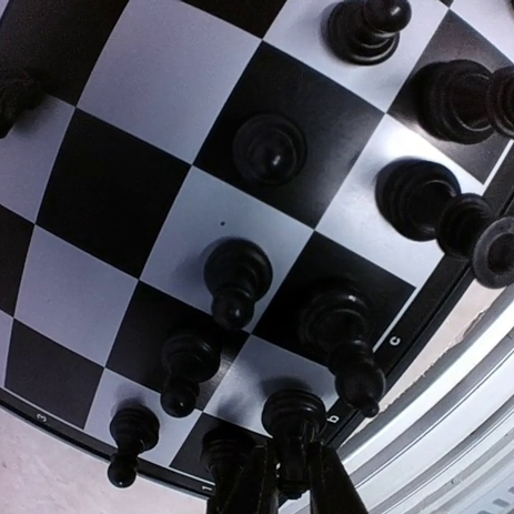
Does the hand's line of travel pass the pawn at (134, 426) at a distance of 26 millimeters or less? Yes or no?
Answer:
No.
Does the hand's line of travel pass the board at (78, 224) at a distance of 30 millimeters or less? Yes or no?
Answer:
No.
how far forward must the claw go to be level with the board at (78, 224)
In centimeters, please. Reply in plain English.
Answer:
The forward distance from the fingertips along the gripper's axis to the board at (78, 224) is 2.0 centimeters.
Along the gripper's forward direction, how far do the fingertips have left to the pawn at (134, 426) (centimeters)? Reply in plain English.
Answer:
The approach-axis offset between the TCP and the pawn at (134, 426) is 1.0 centimeters.
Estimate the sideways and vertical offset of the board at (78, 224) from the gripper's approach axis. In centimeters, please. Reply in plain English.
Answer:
To center the board at (78, 224) on the tool axis, the gripper moves 5.2 centimeters to the left and 5.8 centimeters up.
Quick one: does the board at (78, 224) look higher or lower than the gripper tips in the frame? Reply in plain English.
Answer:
The board at (78, 224) is higher in the frame.
